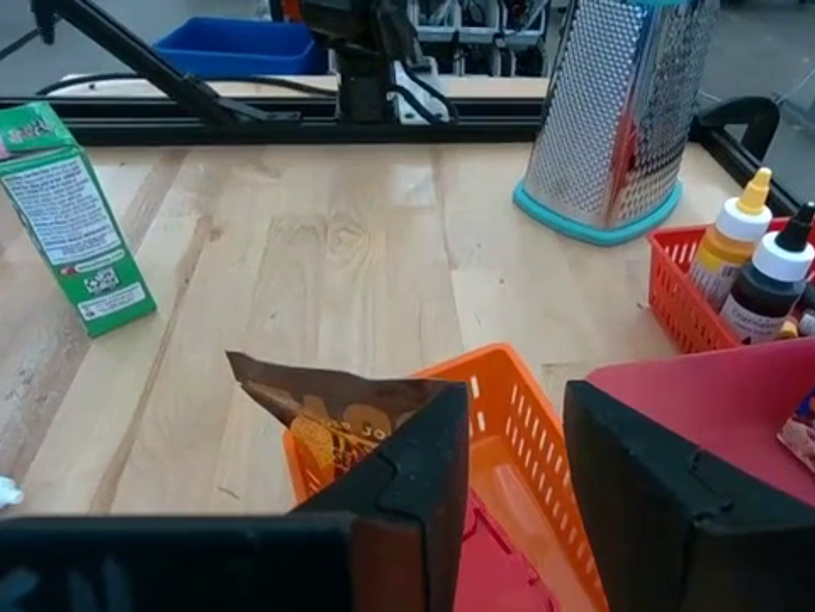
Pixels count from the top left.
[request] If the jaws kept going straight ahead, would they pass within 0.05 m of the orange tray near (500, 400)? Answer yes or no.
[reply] No
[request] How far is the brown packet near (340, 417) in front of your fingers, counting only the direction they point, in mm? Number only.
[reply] 67
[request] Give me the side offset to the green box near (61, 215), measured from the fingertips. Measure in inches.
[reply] left 8.9
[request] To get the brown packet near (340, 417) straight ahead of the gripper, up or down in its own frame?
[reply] down
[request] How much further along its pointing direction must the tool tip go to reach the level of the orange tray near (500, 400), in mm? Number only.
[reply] 149
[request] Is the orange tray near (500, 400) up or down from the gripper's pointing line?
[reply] down
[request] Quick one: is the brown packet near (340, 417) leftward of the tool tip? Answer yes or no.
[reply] Yes
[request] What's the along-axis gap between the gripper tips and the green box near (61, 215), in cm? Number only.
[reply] 19.6
